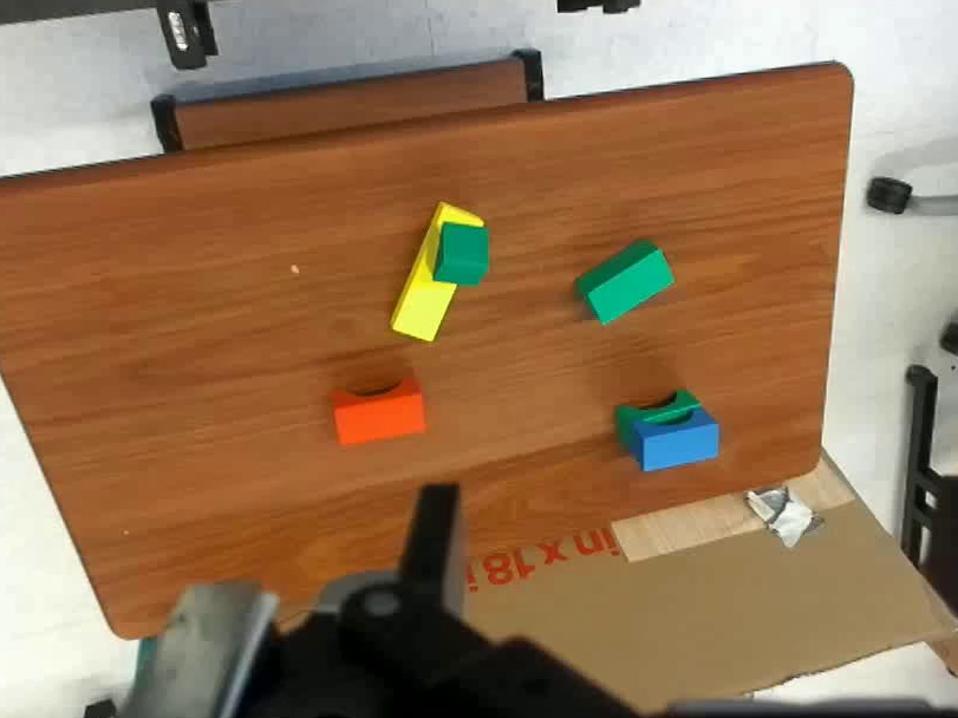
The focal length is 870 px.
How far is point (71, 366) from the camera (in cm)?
55.5
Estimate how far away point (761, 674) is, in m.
0.61
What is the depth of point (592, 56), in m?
1.25
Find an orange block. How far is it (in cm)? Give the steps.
Location: (372, 416)
Edges: (335, 419), (423, 403)
Size in the image = √((423 − 335)² + (419 − 403)²) = 89 px
Real size ≈ 6.1 cm
Depth = focal length × real size / size in the image = 870 × 6.1 / 89 = 59.6 cm
